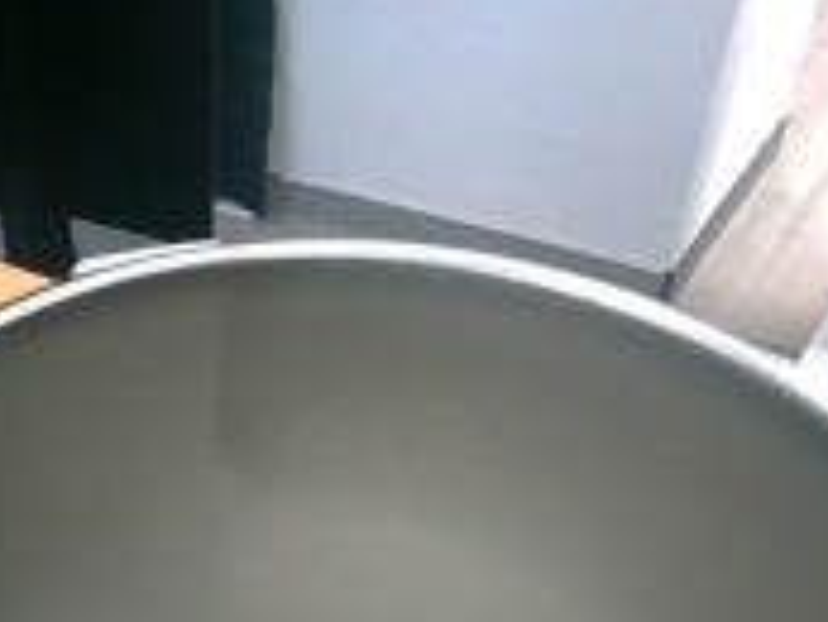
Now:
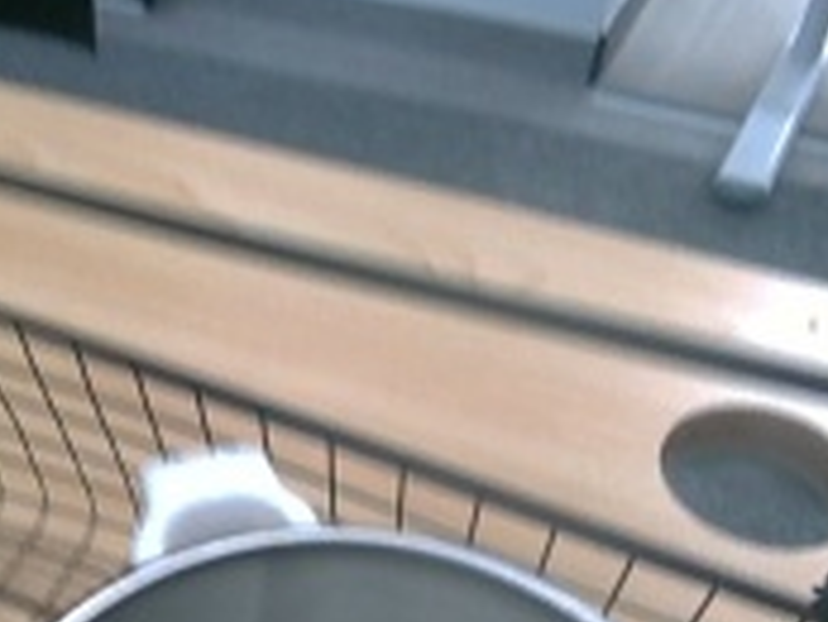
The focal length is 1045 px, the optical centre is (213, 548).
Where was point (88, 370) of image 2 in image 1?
hidden
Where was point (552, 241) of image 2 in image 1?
hidden
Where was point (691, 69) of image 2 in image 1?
[752, 306]
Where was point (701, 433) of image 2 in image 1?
out of view
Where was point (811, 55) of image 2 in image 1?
out of view
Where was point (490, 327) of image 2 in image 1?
hidden
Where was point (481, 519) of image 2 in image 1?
out of view
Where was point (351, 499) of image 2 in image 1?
out of view
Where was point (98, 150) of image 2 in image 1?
hidden
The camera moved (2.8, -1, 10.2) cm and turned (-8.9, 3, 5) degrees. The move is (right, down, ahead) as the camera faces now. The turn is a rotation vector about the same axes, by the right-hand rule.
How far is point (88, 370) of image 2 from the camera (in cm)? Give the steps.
In image 1: hidden, so can't triangulate
Estimated depth ≈ 30.4 cm
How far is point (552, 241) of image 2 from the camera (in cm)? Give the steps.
In image 1: hidden, so can't triangulate
Estimated depth ≈ 33.3 cm
